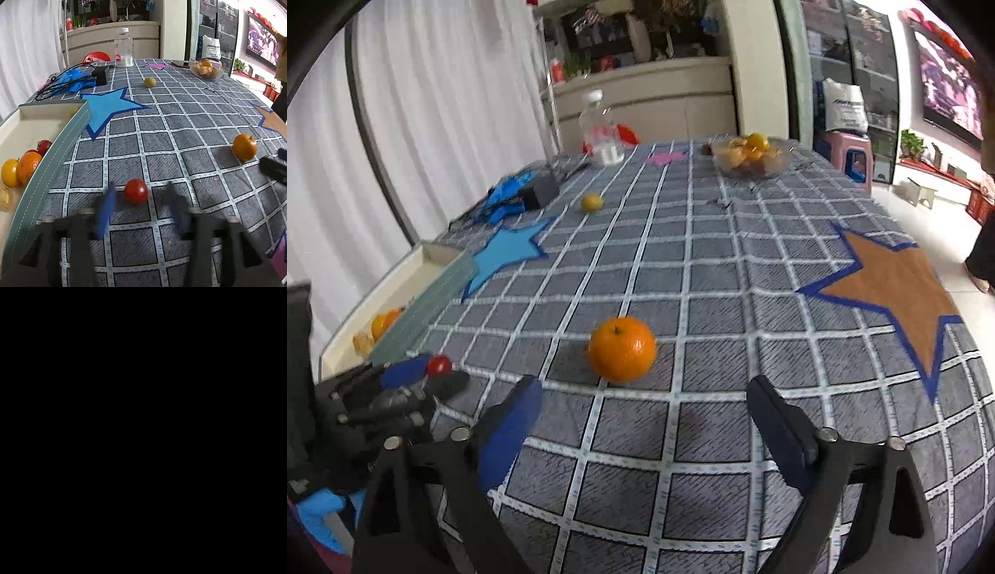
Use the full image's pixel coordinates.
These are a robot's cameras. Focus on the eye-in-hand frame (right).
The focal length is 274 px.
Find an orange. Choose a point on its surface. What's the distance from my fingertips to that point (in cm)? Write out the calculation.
Where the fingertips would meet: pixel (646, 376), depth ≈ 12.9 cm
Orange: pixel (622, 349), depth ≈ 13.5 cm
Ahead = object depth − fingertip depth = 13.5 − 12.9 = 0.6 cm
Right of the fingertips ≈ -1.2 cm
Down from the fingertips ≈ -1.3 cm
Straight-line distance = √(ahead² + right² + down²) = √(0.6² + (-1.2)² + (-1.3)²) = 1.9 cm
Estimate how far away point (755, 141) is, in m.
0.330
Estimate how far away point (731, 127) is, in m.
1.268
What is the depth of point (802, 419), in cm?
7.1
